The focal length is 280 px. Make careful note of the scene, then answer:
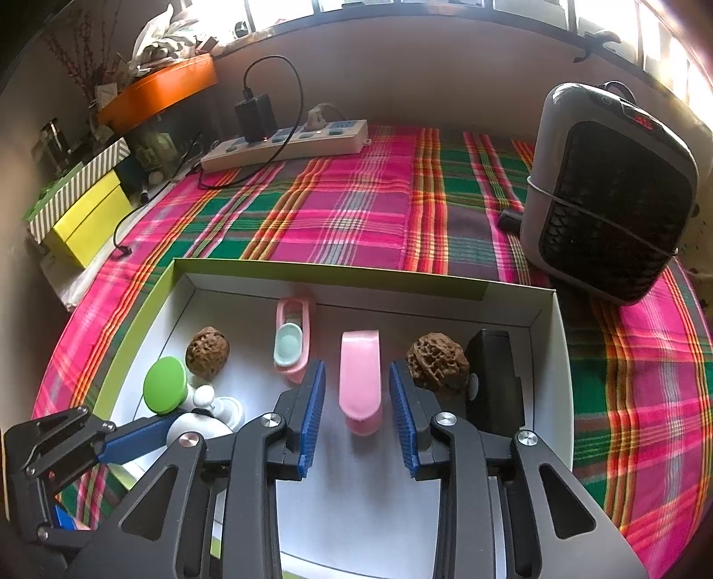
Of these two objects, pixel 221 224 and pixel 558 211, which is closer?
pixel 558 211

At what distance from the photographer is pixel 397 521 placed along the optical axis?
0.091 metres

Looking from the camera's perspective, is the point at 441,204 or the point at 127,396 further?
the point at 441,204

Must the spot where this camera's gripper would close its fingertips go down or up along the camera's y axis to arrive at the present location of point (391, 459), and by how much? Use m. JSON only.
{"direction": "down", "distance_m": 0.038}

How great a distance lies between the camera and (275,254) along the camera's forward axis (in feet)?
0.669

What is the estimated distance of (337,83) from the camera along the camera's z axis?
352 millimetres

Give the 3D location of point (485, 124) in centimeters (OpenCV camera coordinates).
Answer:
(20.7, -27.4, 33.2)

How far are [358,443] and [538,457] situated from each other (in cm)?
8.3

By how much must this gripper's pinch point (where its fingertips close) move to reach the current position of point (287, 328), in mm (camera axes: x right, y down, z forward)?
(-34, -21, 4)

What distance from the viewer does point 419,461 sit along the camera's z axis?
6.7cm

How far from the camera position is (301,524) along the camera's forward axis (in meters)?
0.093

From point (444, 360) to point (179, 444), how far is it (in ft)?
0.338

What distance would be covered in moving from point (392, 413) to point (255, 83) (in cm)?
56.1

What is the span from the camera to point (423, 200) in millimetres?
224

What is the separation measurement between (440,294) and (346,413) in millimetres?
74

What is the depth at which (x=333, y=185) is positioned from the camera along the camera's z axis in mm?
260

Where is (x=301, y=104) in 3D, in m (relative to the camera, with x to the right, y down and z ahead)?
(-0.096, -0.346, 0.394)

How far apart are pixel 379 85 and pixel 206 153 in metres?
0.352

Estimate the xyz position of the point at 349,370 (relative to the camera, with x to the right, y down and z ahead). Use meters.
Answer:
(-0.002, 0.031, 0.116)

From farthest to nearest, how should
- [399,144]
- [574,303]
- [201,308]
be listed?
1. [399,144]
2. [201,308]
3. [574,303]

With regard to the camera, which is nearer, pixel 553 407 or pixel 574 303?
pixel 553 407

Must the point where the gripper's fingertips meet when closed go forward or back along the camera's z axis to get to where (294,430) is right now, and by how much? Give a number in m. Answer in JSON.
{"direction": "back", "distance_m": 0.054}

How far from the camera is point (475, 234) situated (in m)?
0.192

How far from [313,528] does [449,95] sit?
0.502 metres

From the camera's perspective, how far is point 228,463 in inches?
2.52

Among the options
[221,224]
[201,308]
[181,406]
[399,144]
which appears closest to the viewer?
[181,406]

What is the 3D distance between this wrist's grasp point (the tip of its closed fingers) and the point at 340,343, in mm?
26
